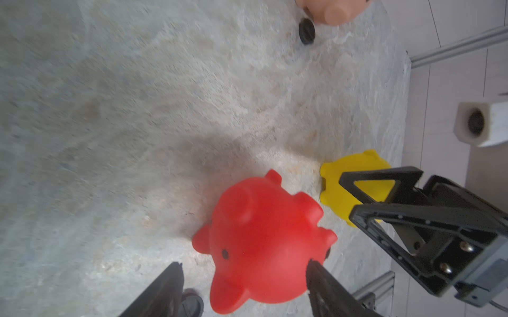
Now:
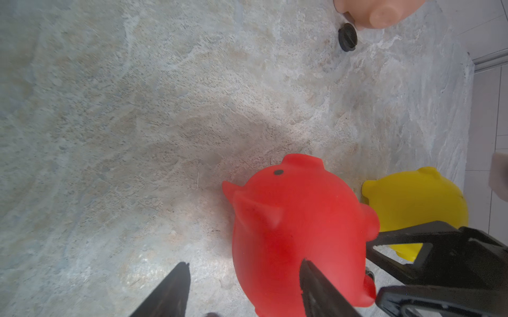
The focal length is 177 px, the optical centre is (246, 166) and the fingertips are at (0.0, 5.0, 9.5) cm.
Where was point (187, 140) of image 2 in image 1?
[155, 127]
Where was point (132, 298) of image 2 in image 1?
[109, 282]
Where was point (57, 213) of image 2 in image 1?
[17, 204]
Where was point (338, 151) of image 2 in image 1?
[300, 137]
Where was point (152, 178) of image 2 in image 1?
[121, 165]
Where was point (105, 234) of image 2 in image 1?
[74, 223]
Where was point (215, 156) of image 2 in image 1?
[185, 143]
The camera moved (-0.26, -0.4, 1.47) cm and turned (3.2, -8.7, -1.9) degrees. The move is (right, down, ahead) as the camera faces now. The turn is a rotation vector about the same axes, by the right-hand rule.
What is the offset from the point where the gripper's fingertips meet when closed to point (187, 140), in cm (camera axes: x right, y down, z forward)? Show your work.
In image 1: (155, 127)
Lens distortion: small
Corrected for the turn = (155, 127) rotated by (-3.2, 8.7, 1.9) degrees = (189, 137)
Disparity in y = 137 - 140 = -3 px, too small to triangulate
Depth ≈ 15.7 cm
Right of the camera = (x - centre x) × depth / focal length = (187 - 246) × 15.7 / 177 = -5.2 cm
Down from the camera = (y - centre y) × depth / focal length = (140 - 166) × 15.7 / 177 = -2.3 cm
From the fingertips = (right, down, depth) - fingertips = (-5.2, -2.3, 15.7) - (0.0, 5.0, 9.5) = (-5.2, -7.3, 6.2) cm
Would the fingertips close on that exact spot? no
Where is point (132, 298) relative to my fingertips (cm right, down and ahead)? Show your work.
In image 1: (109, 282)
Lens distortion: small
Corrected for the turn = (109, 282) rotated by (-3.2, 8.7, 1.9) degrees = (140, 280)
Disparity in y = 280 - 298 = -18 px
Pixels from centre = 280 - 166 = 114 px
Depth = (focal length × move down - pixels from centre × move ahead) / disparity = (177 × (-0.4) - 114 × 1.47) / (-18) = (-70.8 - 167.58) / (-18) = -238.38 / (-18) = 13.2 cm
Right of the camera ≈ -8.4 cm
Down from the camera ≈ 9.2 cm
From the fingertips = (right, down, depth) - fingertips = (-8.4, 9.2, 13.2) - (0.0, 5.0, 9.5) = (-8.4, 4.2, 3.7) cm
Would the fingertips close on that exact spot? no
